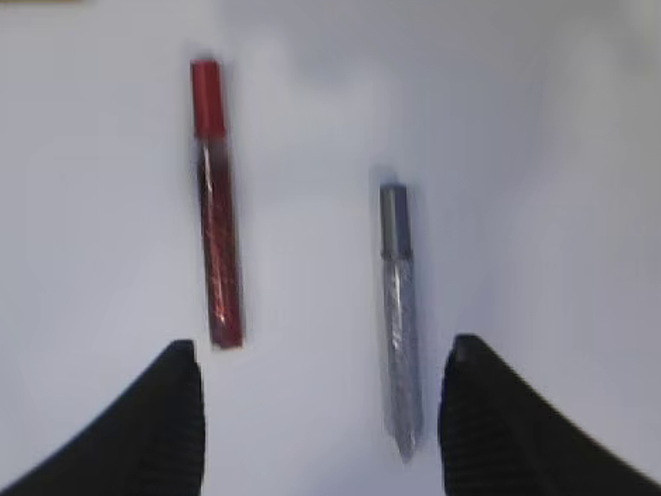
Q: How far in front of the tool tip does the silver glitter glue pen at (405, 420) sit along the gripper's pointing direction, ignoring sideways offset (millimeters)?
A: 147
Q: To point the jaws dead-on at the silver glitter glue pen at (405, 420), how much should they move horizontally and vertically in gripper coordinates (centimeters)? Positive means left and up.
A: -4.1, -14.3
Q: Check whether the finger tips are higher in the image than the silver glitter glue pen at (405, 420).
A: yes
